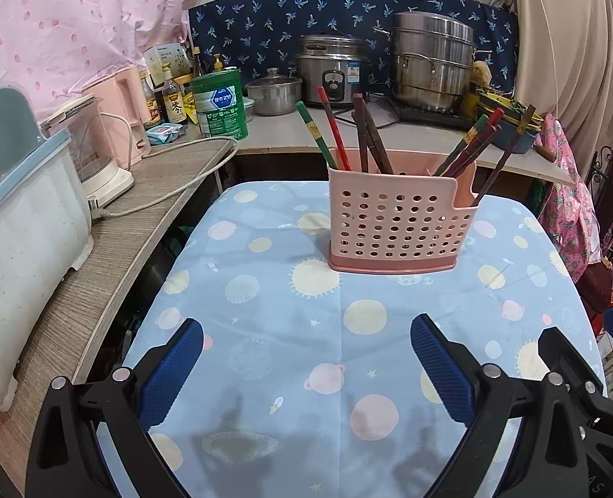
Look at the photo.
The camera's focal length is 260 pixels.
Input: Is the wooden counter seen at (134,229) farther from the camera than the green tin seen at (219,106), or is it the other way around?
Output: The green tin sits farther back.
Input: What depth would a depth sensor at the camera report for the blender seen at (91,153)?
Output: 44.5 centimetres from the camera.
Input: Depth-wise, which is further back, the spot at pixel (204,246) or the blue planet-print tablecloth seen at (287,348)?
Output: The spot at pixel (204,246) sits farther back.
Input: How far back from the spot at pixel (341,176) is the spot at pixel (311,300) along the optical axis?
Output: By about 6.2 centimetres.
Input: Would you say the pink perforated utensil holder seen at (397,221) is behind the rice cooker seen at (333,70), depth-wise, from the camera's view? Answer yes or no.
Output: No.
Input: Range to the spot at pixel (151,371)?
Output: About 6.8 centimetres.
